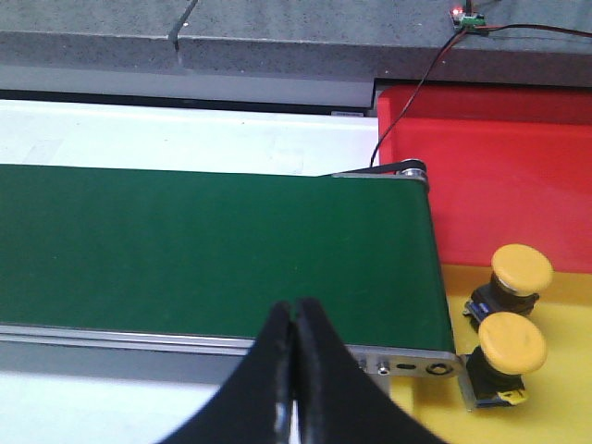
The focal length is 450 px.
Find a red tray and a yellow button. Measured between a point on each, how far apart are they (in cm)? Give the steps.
Red tray: pixel (506, 152), depth ≈ 49.4 cm
Yellow button: pixel (512, 342), depth ≈ 26.5 cm
Difference in the image plane ≈ 17.3 cm
Depth difference = 49.4 − 26.5 = 22.9 cm
Total distance = √(difference in the image plane² + depth difference²) = √(17.3² + 22.9²) = 28.7 cm
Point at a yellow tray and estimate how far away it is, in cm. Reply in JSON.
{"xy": [556, 412], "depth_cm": 31.0}
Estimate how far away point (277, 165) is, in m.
0.491
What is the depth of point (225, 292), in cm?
30.3
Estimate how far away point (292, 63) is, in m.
0.495
